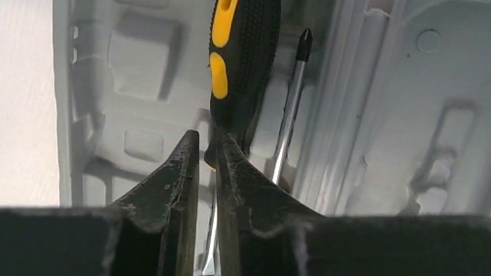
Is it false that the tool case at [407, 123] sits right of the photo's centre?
no
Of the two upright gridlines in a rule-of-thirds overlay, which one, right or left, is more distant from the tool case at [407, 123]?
left
